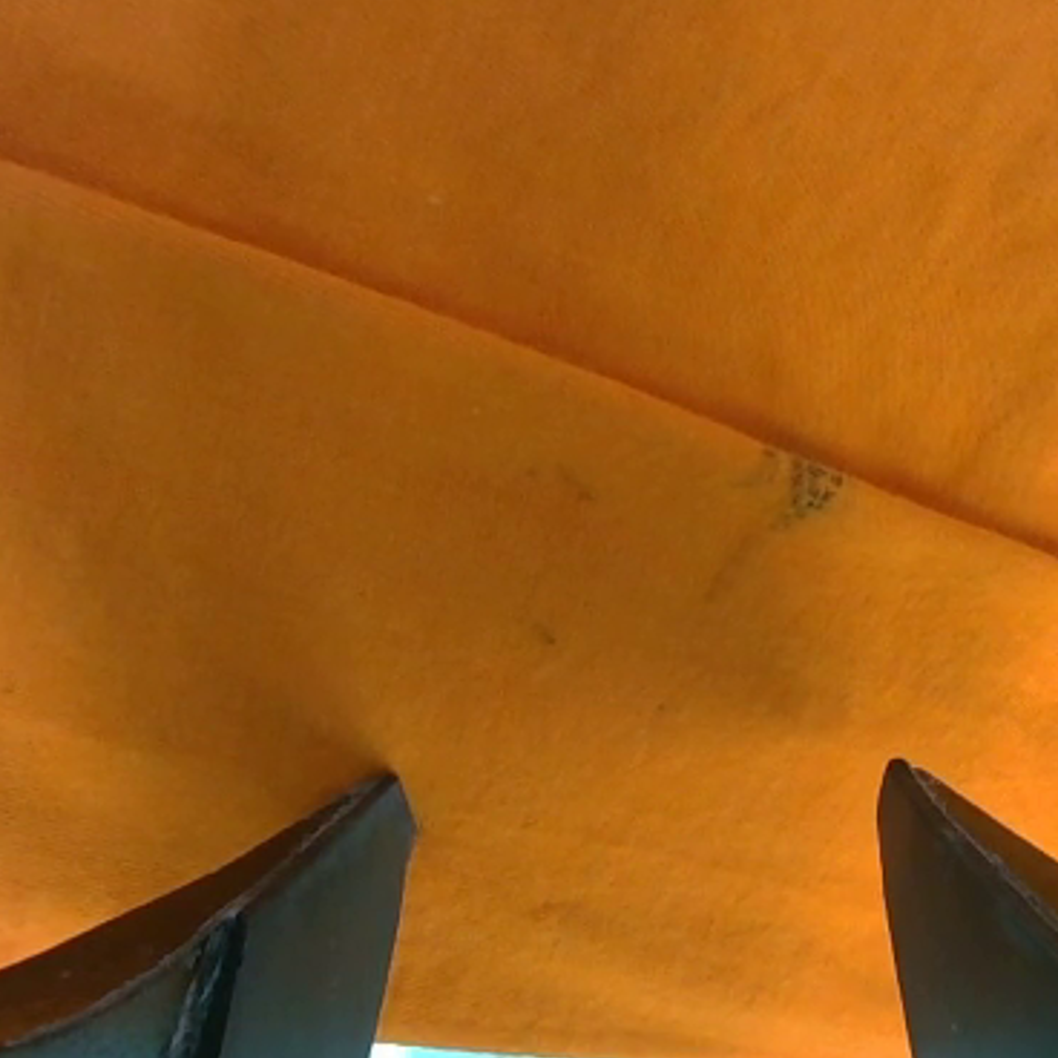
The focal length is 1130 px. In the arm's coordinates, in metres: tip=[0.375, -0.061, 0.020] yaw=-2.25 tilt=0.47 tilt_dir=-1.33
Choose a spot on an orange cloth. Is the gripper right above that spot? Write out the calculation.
Orange cloth: at (268, 383)
Where the gripper would land: (615, 764)
Gap right in the image ≈ -0.037 m
Gap up in the image ≈ 0.057 m
Image right, in the arm's axes = (cos(yaw), sin(yaw)) = (cos(-2.25), sin(-2.25)) = (-0.628, -0.778)
Image up, in the arm's axes = (-sin(yaw), cos(yaw)) = (0.778, -0.628)
Move = gap right * image right + gap up * image up = -0.037 * (-0.628, -0.778) + 0.057 * (0.778, -0.628) = (0.068, -0.007) m
New position = tip + move = (0.375, -0.061) + (0.068, -0.007) = (0.443, -0.068) m
Distance to move = sqrt(0.068^2 + (-0.007)^2) = 0.068 m
Lined up (within 0.02 m)? 0.068 >= 0.02, so no
